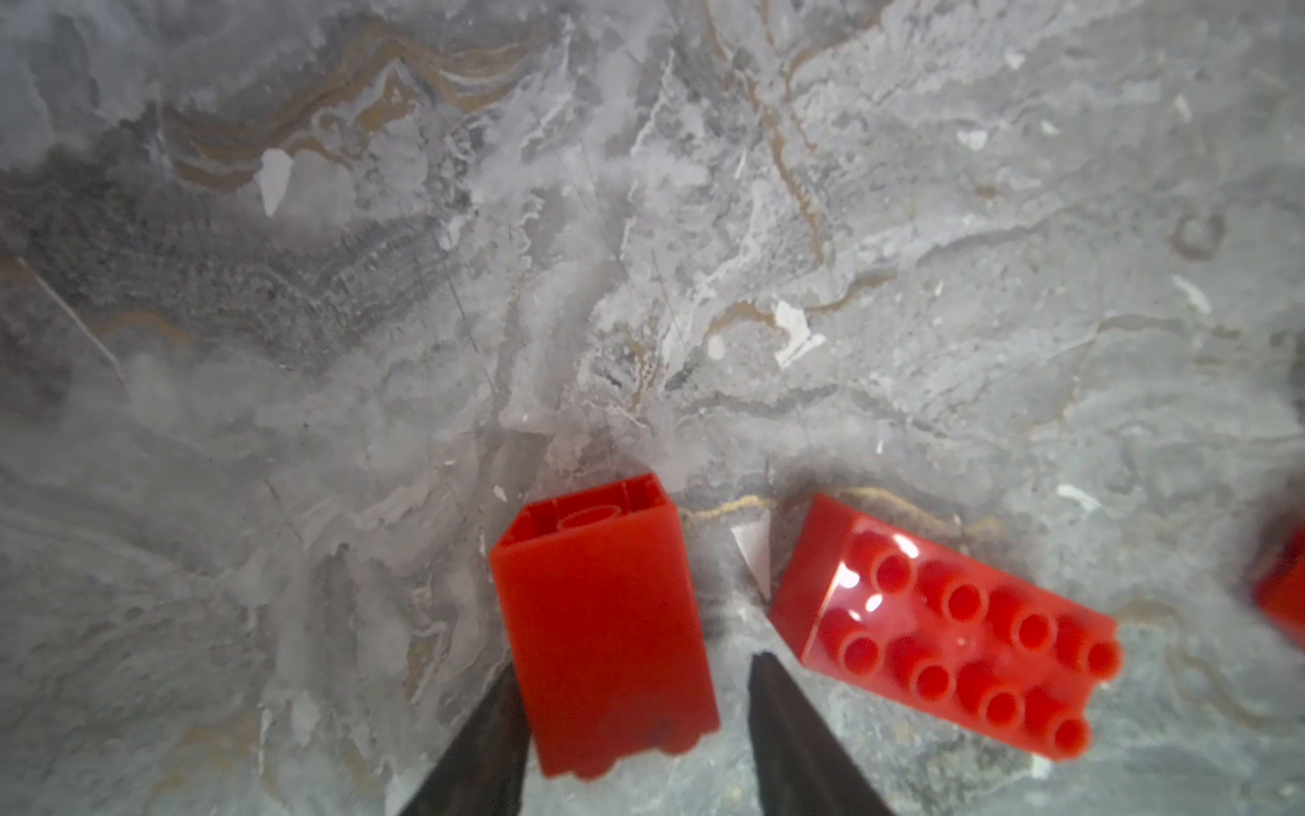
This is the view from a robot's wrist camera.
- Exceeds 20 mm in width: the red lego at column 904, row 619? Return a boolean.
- true
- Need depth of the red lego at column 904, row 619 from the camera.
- 94 mm
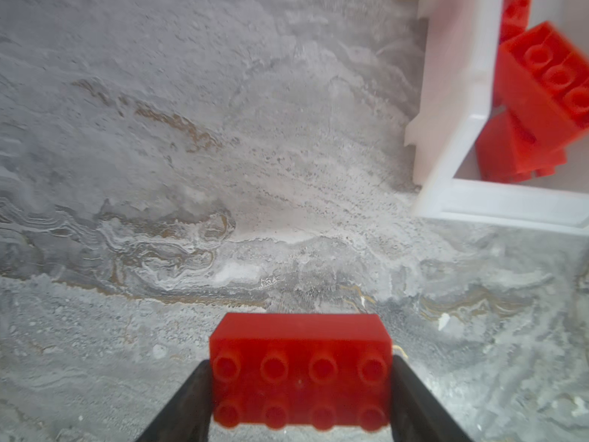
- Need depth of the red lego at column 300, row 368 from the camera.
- 87 mm
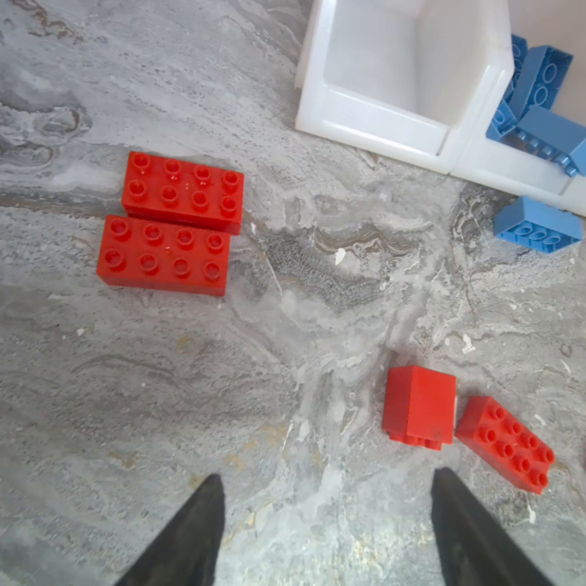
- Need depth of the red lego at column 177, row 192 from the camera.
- 185 mm
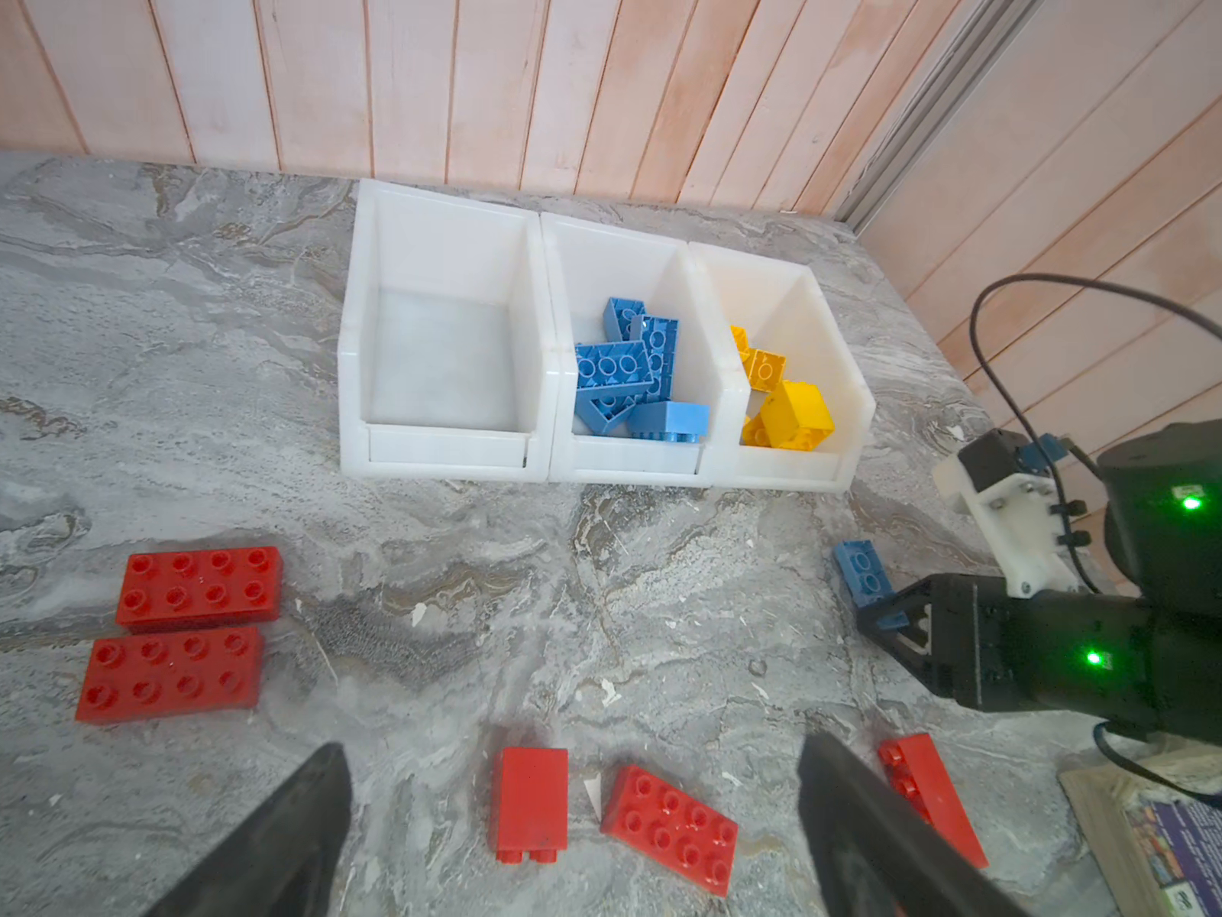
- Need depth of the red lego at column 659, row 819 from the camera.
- 261 mm
